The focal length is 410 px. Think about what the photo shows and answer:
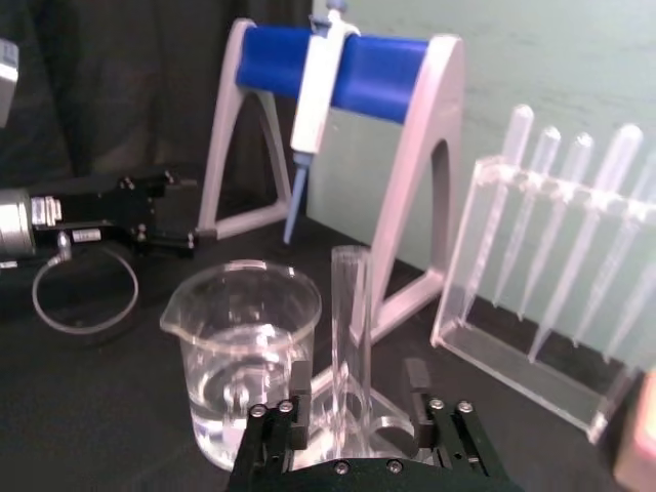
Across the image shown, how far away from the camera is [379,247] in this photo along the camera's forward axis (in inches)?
14.44

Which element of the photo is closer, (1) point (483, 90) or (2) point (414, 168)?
(2) point (414, 168)

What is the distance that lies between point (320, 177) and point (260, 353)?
2.700 ft

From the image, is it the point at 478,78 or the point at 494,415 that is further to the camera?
the point at 478,78

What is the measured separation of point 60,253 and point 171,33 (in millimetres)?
566

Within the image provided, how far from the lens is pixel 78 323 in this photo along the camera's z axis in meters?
0.40

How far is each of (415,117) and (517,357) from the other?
0.25 metres

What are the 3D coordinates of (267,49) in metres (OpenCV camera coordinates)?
(-0.068, -0.223, 0.454)

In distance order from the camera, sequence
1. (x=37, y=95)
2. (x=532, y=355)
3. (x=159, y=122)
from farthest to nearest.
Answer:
(x=159, y=122) → (x=37, y=95) → (x=532, y=355)

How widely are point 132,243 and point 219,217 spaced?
11.29 inches

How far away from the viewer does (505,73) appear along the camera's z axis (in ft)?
2.15

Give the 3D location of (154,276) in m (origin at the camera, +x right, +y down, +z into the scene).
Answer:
(-0.205, 0.035, 0.478)

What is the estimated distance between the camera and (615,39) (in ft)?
1.81

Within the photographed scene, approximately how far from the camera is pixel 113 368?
352mm

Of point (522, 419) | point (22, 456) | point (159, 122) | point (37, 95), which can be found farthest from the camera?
point (159, 122)

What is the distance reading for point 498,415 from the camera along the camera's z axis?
1.083ft

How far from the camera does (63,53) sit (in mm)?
637

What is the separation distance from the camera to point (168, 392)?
1.099 feet

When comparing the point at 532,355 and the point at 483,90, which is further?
the point at 483,90

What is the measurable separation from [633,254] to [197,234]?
64.9cm

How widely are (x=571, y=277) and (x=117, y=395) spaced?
37.5 centimetres

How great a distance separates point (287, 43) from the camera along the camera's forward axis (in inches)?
16.98

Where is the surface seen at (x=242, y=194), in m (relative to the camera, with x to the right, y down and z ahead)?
(-0.151, -0.094, 0.719)
